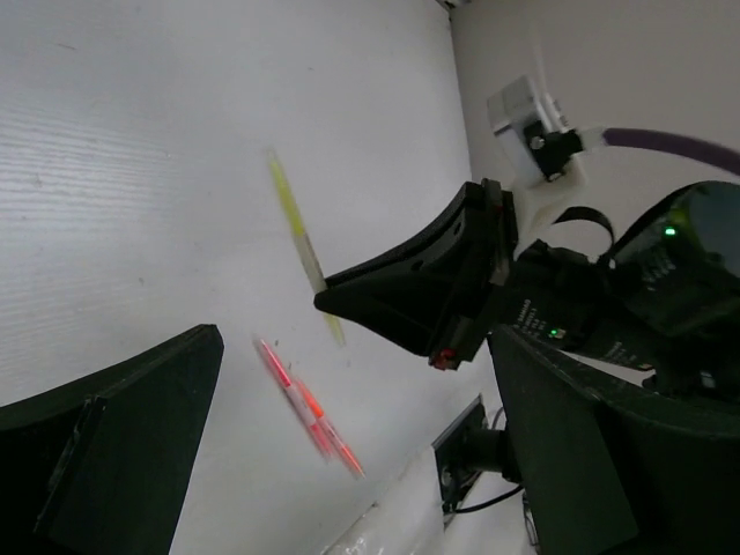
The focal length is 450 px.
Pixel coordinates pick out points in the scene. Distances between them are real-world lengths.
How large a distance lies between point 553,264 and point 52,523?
21.7 cm

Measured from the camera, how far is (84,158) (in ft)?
0.896

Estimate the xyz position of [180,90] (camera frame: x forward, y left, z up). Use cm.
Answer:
(33.4, 14.3, 14.4)

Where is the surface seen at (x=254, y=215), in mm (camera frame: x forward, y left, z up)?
(386, 101, 58)

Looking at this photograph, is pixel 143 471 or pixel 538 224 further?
pixel 538 224

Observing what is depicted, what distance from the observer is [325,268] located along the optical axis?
0.461 metres

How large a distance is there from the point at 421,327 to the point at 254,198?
20.6 centimetres

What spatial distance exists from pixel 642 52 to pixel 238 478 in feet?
2.866

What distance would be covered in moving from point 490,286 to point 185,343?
0.147 meters

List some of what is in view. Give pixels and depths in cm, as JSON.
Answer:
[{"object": "yellow highlighter", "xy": [293, 220], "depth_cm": 42.6}]

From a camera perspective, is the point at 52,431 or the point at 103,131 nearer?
the point at 52,431

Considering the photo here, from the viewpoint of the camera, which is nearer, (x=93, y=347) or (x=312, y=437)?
(x=93, y=347)

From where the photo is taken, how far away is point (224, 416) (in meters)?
0.342

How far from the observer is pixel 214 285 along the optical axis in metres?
0.345

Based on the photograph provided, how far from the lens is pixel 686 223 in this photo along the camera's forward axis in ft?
0.609

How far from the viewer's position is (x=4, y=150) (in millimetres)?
239

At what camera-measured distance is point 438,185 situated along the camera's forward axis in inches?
28.51

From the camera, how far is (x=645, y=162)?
2.539 feet
